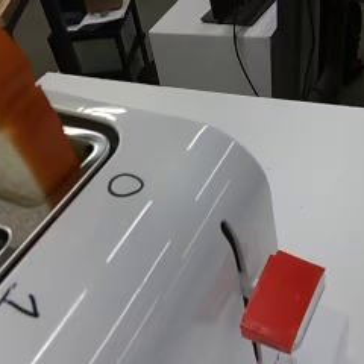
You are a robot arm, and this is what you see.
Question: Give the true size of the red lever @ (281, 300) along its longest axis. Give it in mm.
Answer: about 34 millimetres

